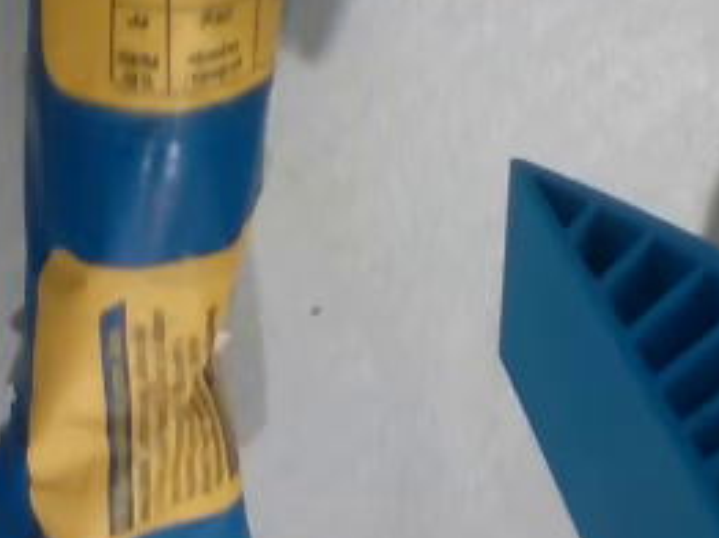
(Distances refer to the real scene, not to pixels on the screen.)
**Question:** Find the distance between point (690, 253) and point (242, 391). Round it.
**Answer:** about 5 inches

**Question:** Depth ordering question: point (690, 253) in front of point (212, 138) relative to the camera? True or false?
**Answer:** true

**Question:** please estimate depth for point (177, 520)
Round it.
**Answer:** about 9 inches

**Question:** If you stretched a string from point (212, 138) straight to point (509, 454), how long would it be? Round it.
**Answer:** about 4 inches

**Question:** From where the camera is, is point (347, 391) the more distant one compared to point (681, 399)? True or false?
**Answer:** true

